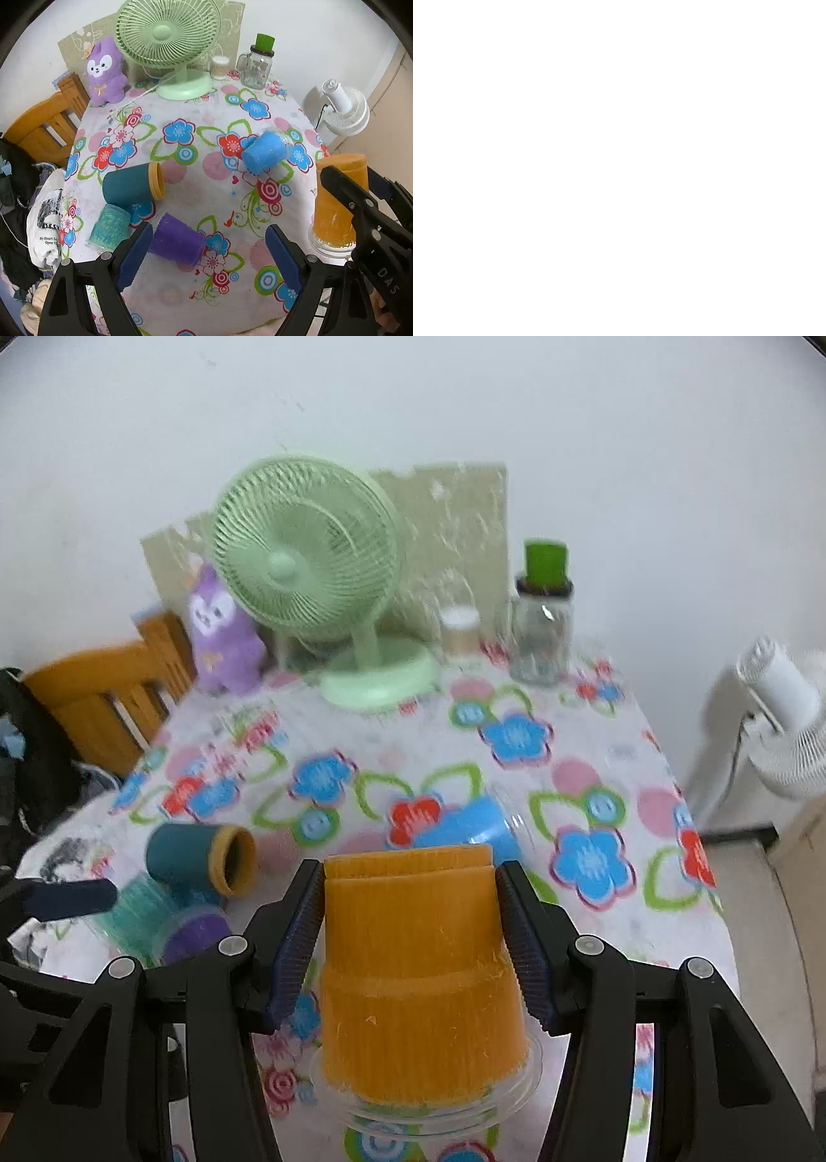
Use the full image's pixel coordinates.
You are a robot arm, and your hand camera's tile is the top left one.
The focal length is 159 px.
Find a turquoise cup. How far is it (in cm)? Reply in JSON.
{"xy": [108, 228], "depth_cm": 20.0}
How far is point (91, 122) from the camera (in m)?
0.364
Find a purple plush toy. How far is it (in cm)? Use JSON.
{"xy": [103, 73], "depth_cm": 29.9}
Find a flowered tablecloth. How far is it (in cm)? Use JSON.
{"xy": [206, 191], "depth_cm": 29.3}
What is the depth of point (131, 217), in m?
0.266
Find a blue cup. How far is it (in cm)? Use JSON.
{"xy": [266, 151], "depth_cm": 26.8}
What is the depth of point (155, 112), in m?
0.376
